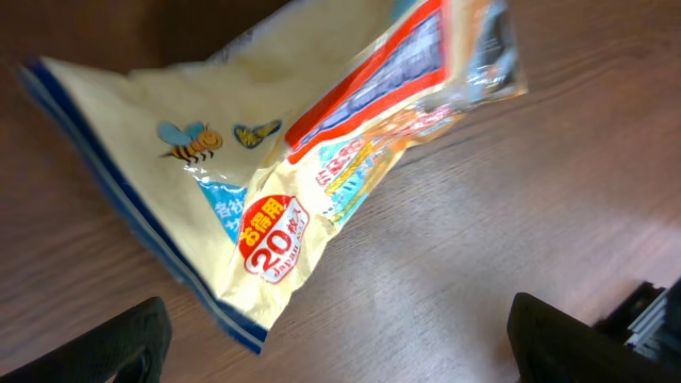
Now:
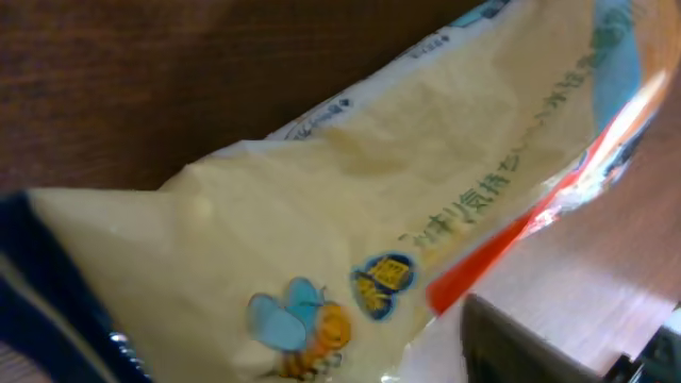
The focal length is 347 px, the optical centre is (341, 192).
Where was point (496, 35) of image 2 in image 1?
out of view
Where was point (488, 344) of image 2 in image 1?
on the gripper
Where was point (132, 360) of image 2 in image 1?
on the gripper
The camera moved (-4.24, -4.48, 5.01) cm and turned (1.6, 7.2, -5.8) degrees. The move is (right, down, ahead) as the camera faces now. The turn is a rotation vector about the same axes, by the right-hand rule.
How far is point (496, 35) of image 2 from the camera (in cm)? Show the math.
Same point in image 1: out of view, so can't triangulate
Depth by eye ~ 10.7 cm
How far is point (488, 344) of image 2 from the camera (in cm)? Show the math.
Same point in image 1: it moves with the camera, so can't triangulate
Depth by eye ~ 7.1 cm
